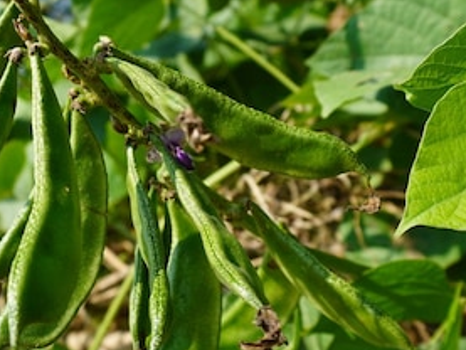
Prompt: What's the overall length of the green bean pod @ x=46, y=229? (Unit: cm) Round it.
Response: 8 cm.

Prompt: Quick one: depth of the green bean pod @ x=46, y=229? (Unit: cm) Round it.
Response: 35 cm.

